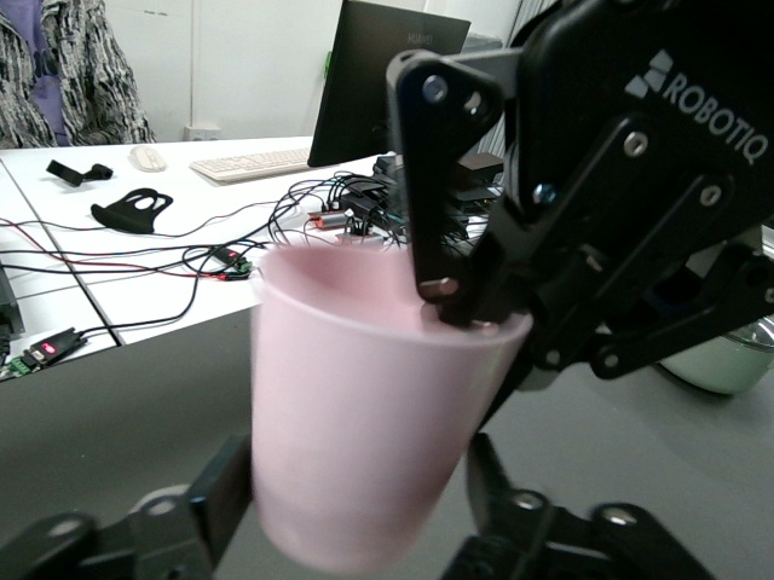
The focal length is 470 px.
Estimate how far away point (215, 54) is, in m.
2.178
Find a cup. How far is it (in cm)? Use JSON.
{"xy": [375, 392], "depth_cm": 10.7}
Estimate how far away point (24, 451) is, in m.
0.506
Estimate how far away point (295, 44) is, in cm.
241.7
